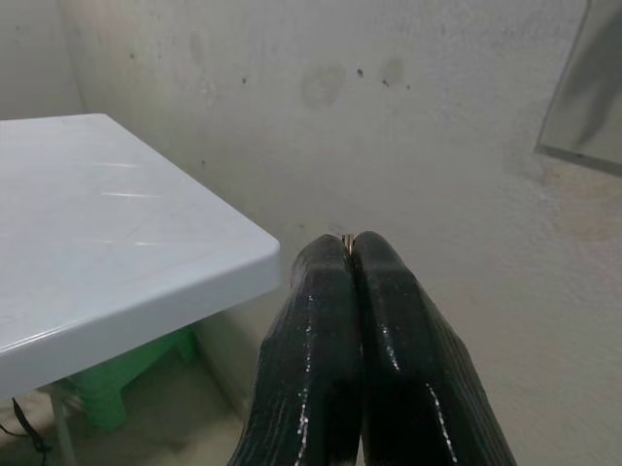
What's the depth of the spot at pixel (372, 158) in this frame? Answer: 418 millimetres
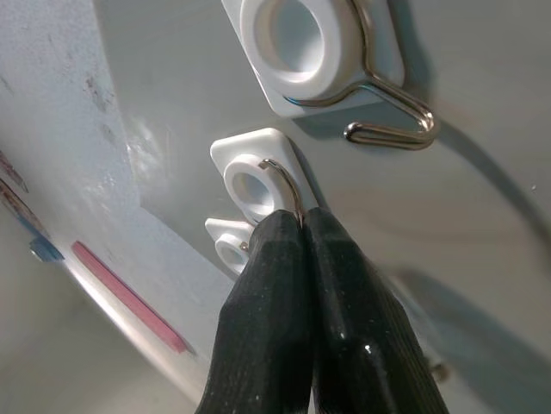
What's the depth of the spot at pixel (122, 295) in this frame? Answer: 585 millimetres
